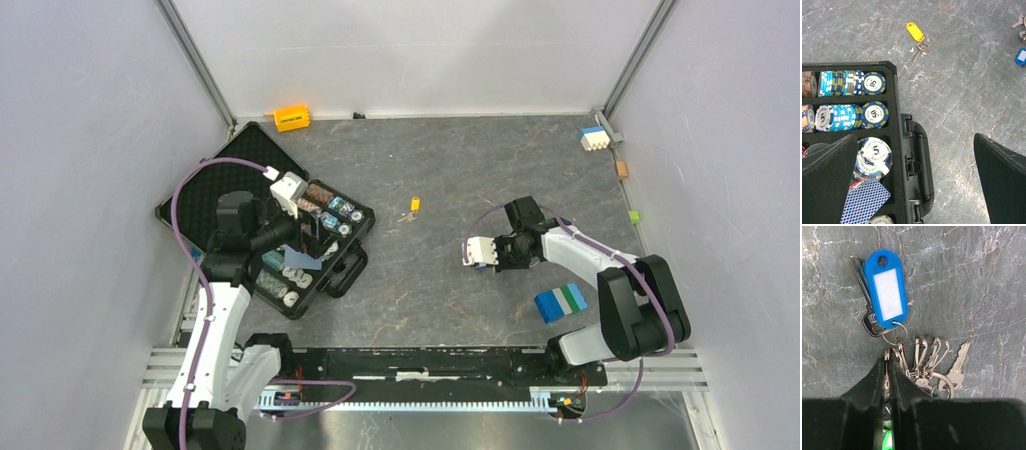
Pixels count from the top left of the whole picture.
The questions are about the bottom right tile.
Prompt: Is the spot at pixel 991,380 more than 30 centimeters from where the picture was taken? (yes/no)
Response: No

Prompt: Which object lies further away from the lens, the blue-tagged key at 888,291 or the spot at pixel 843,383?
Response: spot at pixel 843,383

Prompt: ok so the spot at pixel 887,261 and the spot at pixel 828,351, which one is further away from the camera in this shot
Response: spot at pixel 828,351

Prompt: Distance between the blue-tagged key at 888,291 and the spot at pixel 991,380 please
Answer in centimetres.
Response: 14.4

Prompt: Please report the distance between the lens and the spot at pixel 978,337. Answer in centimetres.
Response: 17.0

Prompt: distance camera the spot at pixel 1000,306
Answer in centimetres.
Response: 16.0

